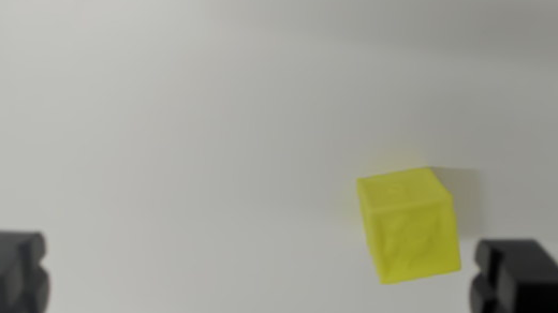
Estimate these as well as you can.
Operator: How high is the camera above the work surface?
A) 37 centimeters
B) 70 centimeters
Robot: A
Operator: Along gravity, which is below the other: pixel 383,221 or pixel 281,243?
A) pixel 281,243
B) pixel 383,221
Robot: A
